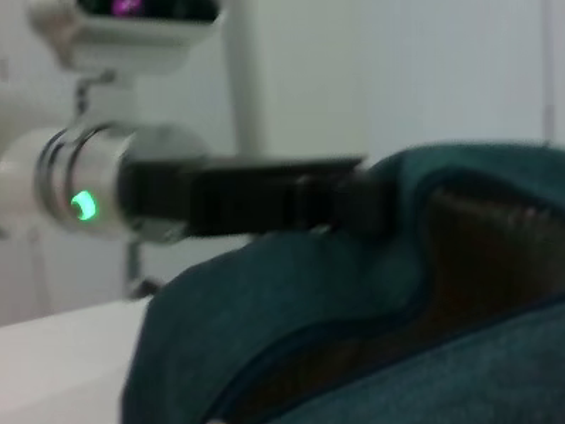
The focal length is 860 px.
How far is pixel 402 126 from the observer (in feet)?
2.967

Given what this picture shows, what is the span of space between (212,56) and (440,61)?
50.1cm

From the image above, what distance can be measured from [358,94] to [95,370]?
46.1cm

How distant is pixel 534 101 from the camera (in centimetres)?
70.8

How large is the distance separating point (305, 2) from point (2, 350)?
0.551 metres

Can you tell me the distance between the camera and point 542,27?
0.677 m

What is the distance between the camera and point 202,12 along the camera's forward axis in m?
0.477

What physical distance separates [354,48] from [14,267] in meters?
0.605

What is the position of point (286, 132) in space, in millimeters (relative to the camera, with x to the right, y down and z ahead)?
(5, -110, 1177)

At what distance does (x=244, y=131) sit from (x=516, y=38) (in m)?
0.661

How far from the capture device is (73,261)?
1.264 metres

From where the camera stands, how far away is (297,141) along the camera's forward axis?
1150 mm

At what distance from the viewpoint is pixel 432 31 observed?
0.815 meters

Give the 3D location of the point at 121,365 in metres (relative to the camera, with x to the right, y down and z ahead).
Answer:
(-0.125, 0.119, 0.675)

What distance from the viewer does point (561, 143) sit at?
69.2 centimetres

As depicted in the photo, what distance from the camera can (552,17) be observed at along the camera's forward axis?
2.180 ft

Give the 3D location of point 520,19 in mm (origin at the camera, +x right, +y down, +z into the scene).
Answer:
(195, -158, 700)

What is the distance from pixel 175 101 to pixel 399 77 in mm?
447
